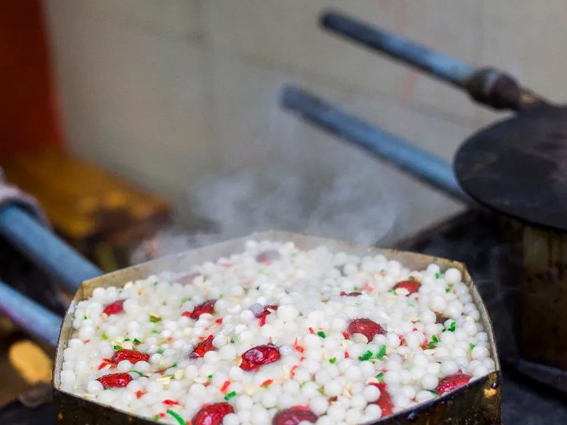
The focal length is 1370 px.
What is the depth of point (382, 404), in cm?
90.3
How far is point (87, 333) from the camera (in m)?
1.02
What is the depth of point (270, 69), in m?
2.01
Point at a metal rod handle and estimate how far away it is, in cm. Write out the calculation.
Pixel: (437, 63)
Edges: (321, 16), (548, 104)
Size in pixels = √((548 - 321)² + (104 - 16)²) = 243 px
True size ≈ 23.8 cm
Distance from the camera = focal length × true size / size in pixels = 1370 × 23.8 / 243 = 134.2 cm
